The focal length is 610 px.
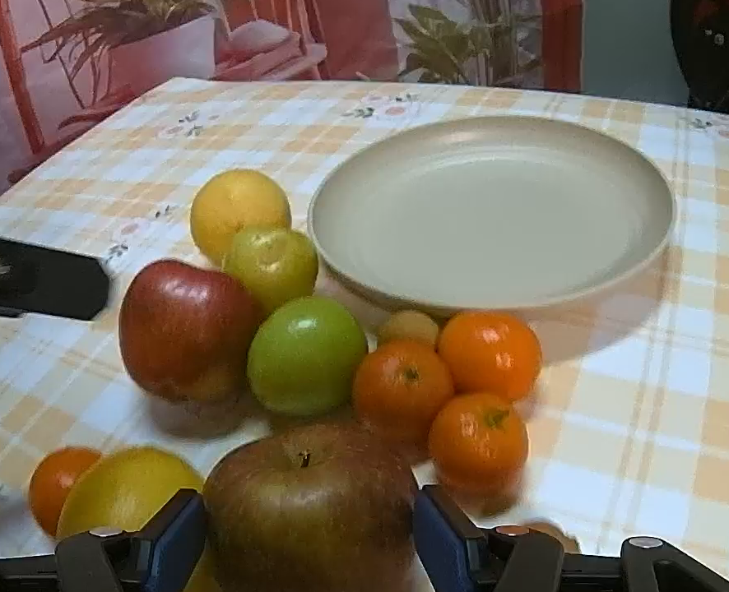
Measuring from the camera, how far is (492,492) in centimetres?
20.3

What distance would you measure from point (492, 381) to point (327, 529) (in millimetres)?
118

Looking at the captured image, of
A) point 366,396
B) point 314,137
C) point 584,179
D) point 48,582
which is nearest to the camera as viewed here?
point 48,582

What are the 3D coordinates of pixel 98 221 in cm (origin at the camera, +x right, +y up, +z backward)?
(-20.3, 6.1, -44.1)

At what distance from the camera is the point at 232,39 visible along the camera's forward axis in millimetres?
763

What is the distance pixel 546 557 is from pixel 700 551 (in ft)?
0.436

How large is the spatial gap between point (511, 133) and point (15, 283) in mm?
323

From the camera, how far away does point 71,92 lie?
27.47 inches

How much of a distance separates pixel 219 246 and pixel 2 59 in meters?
0.551

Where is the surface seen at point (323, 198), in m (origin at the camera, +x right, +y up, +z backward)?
(-0.023, 0.056, -0.348)

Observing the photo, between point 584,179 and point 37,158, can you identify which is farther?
point 37,158

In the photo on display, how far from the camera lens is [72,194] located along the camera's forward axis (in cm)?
49.7

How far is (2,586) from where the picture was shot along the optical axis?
0.244ft

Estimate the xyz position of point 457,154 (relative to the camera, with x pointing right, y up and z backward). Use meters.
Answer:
(0.061, 0.093, -0.392)

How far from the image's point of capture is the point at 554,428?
229 millimetres

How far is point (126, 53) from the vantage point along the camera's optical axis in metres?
0.704

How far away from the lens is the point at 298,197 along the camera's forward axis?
405 millimetres

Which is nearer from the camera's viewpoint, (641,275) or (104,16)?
(641,275)

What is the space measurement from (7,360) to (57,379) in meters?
0.054

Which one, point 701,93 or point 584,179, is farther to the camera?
point 701,93

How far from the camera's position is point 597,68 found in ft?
4.634

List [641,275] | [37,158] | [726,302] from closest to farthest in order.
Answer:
[726,302], [641,275], [37,158]

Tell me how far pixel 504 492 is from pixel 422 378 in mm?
52
